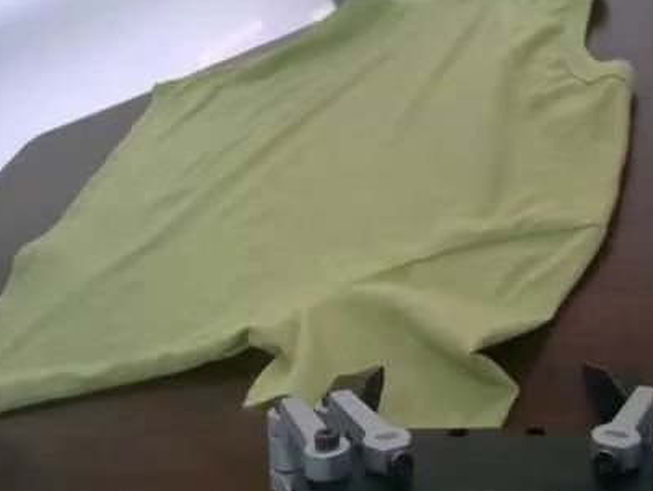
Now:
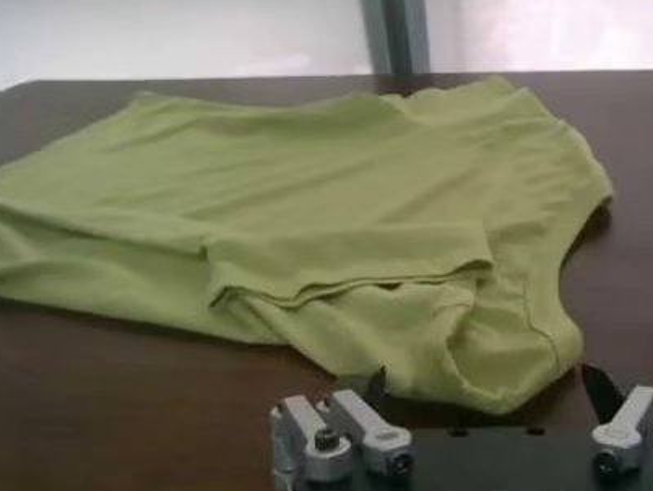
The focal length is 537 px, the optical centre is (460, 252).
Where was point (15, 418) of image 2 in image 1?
[163, 423]
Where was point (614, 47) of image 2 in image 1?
out of view
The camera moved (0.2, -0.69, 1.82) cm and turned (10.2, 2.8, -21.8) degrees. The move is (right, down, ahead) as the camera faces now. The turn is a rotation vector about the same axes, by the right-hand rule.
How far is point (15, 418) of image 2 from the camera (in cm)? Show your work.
Match in image 1: (163, 423)
Lens distortion: too large to triangulate
Depth ≈ 26.8 cm
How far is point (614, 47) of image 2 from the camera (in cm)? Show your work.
Match in image 1: out of view, so can't triangulate
Depth ≈ 77.8 cm
